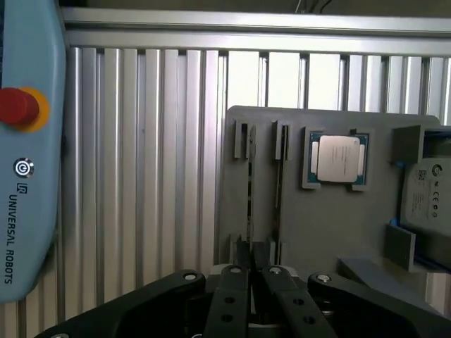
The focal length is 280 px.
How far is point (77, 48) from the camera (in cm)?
27.0
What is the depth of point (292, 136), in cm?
26.3
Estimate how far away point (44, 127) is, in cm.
23.0
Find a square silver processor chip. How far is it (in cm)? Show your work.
Position in the image: (339, 151)
Endpoints: (336, 181), (339, 136)
Size in the image = √((339 - 336)² + (181 - 136)²) = 45 px
True size ≈ 4.2 cm
Depth = focal length × true size / size in the image = 280 × 4.2 / 45 = 26.1 cm
